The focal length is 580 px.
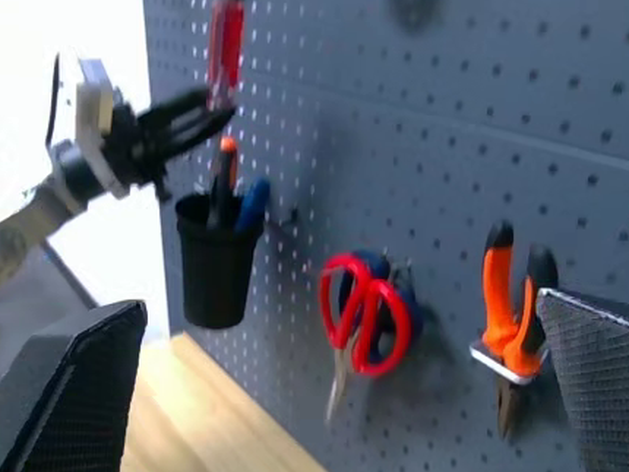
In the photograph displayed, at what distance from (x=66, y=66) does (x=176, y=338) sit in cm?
50.2

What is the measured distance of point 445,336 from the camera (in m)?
0.417

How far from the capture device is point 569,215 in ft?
1.073

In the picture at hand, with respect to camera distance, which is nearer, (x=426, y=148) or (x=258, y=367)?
(x=426, y=148)

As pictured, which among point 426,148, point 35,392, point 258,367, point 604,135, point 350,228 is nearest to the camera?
point 35,392

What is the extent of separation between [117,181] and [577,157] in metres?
0.303

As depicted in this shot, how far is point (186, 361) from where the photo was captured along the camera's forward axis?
764 mm

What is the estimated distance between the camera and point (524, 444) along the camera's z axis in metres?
0.388

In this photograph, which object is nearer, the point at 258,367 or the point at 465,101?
the point at 465,101

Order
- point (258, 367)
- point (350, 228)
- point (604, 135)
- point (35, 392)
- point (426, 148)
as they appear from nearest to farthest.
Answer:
point (35, 392), point (604, 135), point (426, 148), point (350, 228), point (258, 367)

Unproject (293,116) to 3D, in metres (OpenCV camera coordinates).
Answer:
(-0.019, -0.104, 0.510)

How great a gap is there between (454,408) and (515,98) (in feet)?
0.759

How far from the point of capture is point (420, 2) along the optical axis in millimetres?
372

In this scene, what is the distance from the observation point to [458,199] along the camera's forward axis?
386 mm

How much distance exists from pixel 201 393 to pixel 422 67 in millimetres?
492

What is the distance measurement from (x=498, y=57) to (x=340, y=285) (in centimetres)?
20.9

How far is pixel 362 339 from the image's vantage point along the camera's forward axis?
0.421 meters

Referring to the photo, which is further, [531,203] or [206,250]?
[206,250]

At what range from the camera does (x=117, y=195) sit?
0.429 m

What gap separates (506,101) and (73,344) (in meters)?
0.317

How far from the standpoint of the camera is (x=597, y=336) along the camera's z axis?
86 mm

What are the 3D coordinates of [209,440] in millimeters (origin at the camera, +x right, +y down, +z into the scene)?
(-118, 232, 634)

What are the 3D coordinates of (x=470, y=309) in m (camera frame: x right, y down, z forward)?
(0.106, 0.050, 0.395)
